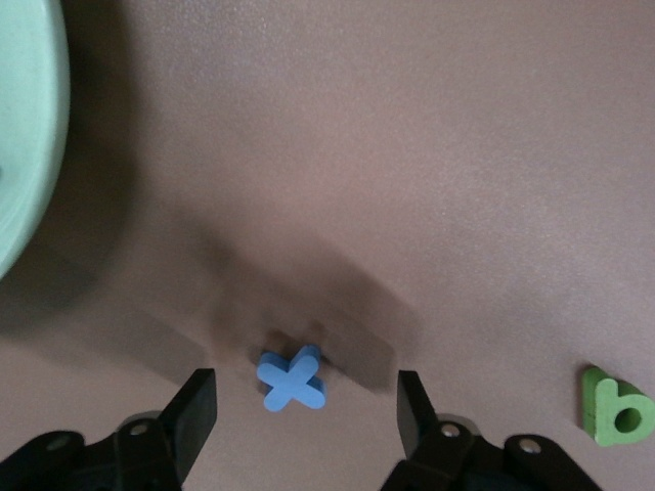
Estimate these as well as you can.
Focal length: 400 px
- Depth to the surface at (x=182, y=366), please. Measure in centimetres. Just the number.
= 15.8
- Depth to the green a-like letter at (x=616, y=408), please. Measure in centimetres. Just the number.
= 15.5
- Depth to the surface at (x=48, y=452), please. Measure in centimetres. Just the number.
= 9.9
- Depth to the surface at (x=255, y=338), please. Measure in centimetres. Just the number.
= 15.4
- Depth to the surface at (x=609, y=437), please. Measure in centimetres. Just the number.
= 15.9
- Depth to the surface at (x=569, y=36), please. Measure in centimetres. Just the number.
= 12.4
